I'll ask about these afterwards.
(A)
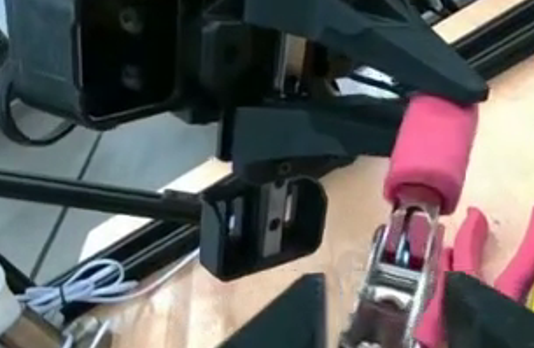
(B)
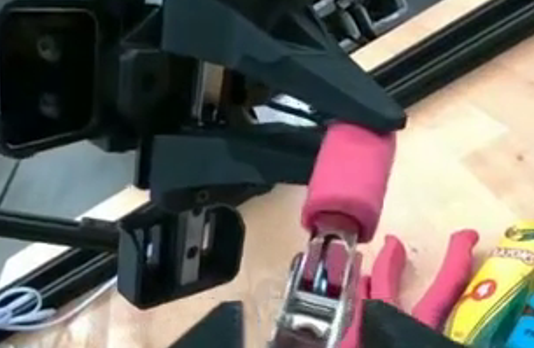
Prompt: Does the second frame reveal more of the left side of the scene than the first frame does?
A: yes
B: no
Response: B

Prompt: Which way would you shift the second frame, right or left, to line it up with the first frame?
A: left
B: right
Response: B

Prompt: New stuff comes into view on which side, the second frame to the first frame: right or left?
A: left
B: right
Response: A

